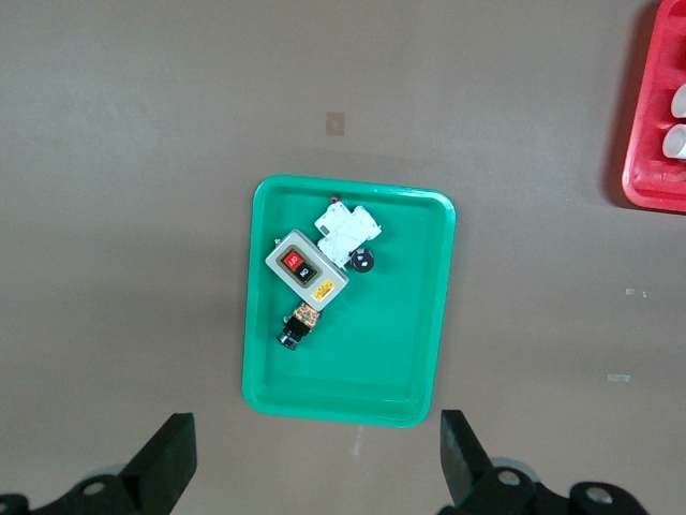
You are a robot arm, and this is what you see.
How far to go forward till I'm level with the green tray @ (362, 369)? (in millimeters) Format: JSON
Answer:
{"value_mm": 424}
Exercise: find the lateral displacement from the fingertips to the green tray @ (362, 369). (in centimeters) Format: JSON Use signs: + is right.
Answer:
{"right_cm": 3}
